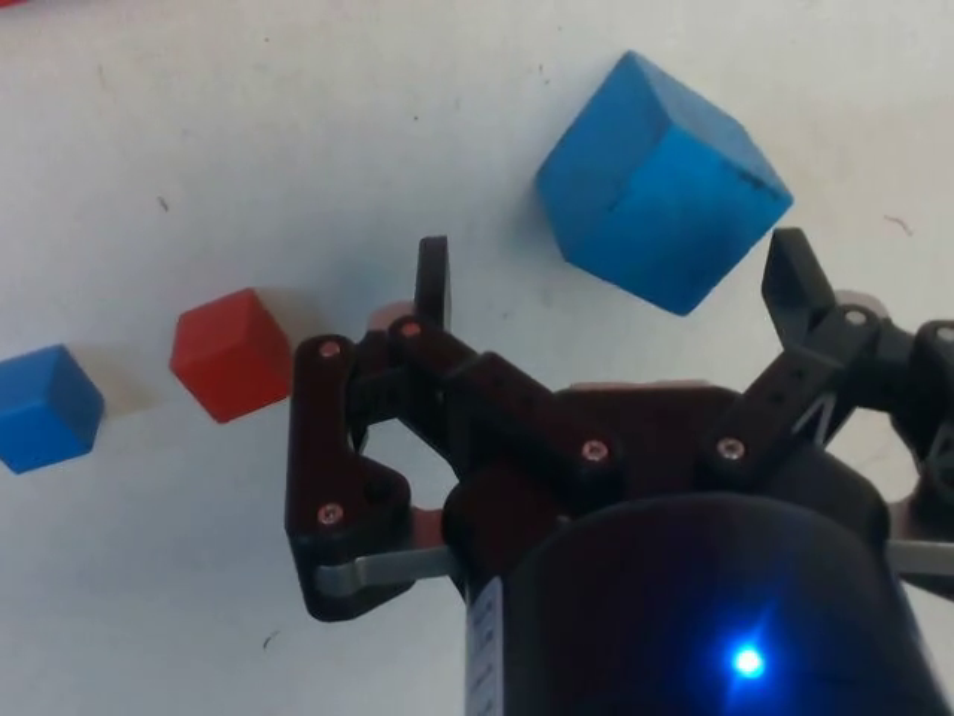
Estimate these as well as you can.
Prompt: Width of the large blue cube please. Give it in centimeters. Digits only.
Response: 6.7

Prompt: Along the viewing direction, how far away is the large blue cube? Give it in centimeters. Digits only.
Response: 24.4

